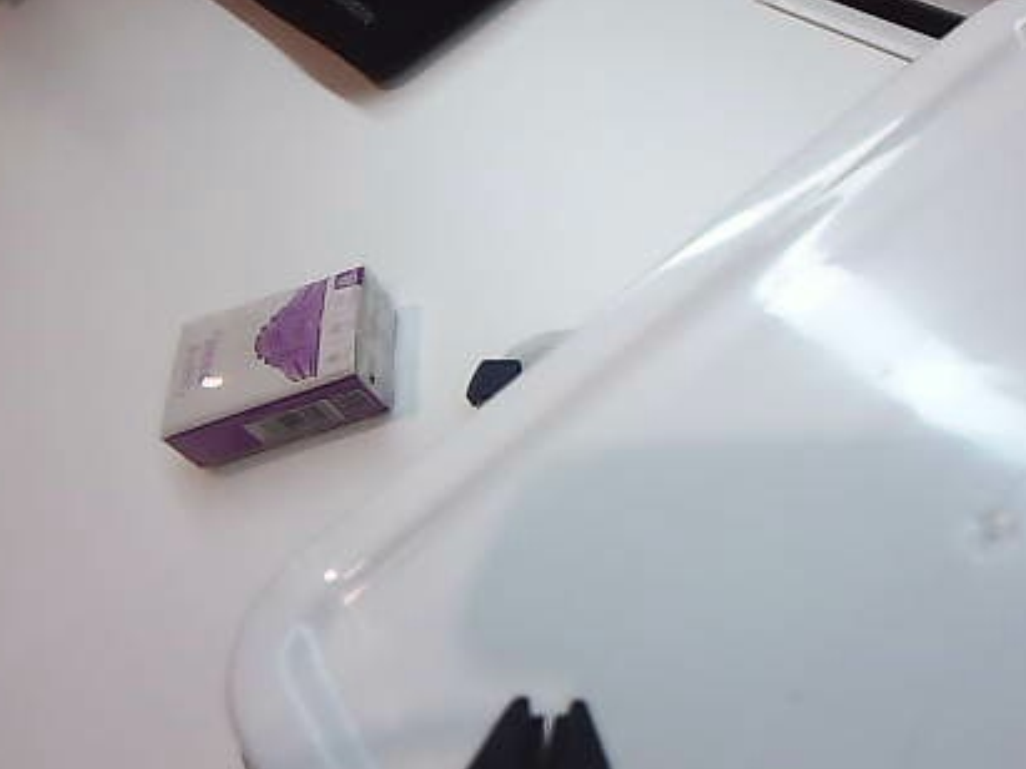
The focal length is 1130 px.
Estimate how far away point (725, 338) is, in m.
0.161
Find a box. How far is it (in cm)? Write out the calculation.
Location: (290, 365)
Edges: (164, 407), (392, 332)
Span in the image = √((392 − 164)² + (407 − 332)²) = 240 px
Real span ≈ 8.0 cm
Distance from the camera = focal length × real span / span in the image = 1130 × 8.0 / 240 = 37.7 cm
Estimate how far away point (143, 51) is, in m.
0.645
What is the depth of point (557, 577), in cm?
14.5
